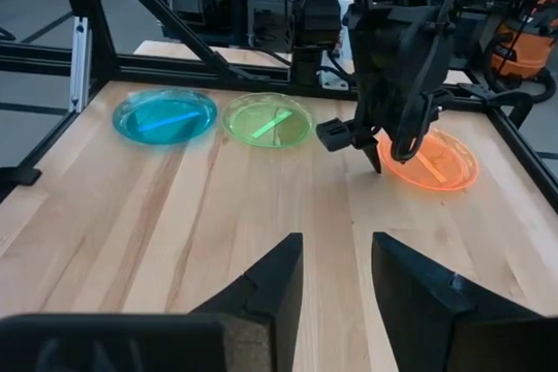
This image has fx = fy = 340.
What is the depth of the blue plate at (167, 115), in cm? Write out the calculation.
Physical span ≈ 15.3 cm
Opposite edges: (113, 116), (215, 116)
Span in pixels = 215 - 113 = 102 px
Depth = focal length × physical span / span in pixels = 340 × 15.3 / 102 = 51.0 cm
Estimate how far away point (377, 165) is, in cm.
48.3
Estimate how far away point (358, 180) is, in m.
0.477
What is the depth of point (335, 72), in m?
0.640
